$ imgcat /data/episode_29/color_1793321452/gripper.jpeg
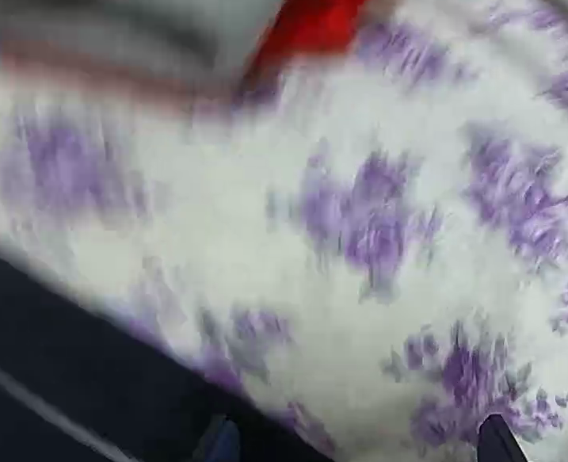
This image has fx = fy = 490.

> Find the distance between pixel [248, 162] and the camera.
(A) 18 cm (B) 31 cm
(A)
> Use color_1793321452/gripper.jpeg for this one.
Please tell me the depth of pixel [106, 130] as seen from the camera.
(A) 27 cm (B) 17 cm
(B)
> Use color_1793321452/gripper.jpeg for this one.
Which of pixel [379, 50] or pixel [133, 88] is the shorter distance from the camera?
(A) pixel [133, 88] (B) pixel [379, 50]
(A)
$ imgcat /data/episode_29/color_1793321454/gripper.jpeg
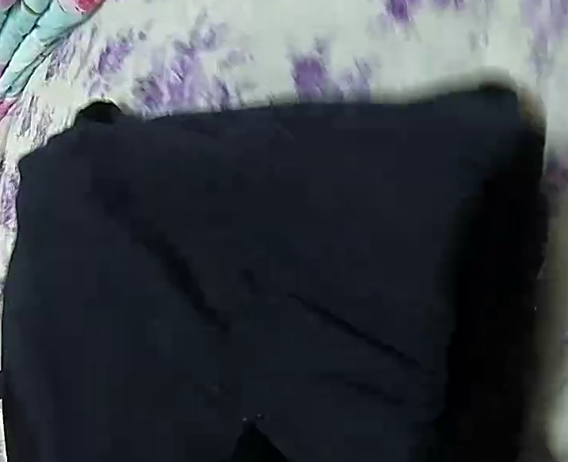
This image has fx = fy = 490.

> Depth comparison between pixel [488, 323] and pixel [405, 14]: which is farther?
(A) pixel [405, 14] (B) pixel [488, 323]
(A)
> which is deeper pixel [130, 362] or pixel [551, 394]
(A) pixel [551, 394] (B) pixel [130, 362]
(B)
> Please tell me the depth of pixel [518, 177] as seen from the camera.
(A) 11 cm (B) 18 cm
(A)
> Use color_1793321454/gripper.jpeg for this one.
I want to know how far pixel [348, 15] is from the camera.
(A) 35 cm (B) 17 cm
(B)
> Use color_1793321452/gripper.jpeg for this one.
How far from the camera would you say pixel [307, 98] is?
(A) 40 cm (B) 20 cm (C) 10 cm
(B)
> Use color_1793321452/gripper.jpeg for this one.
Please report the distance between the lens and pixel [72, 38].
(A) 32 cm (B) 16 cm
(B)
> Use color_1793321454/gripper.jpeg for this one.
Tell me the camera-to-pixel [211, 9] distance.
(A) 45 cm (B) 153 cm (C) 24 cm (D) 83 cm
(C)
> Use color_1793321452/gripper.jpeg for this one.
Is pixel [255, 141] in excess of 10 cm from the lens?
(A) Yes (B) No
(A)
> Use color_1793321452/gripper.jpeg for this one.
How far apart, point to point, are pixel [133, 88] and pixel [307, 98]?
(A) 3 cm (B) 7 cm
(B)
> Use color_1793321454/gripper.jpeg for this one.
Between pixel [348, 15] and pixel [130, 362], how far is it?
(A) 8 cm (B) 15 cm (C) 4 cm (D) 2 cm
(B)
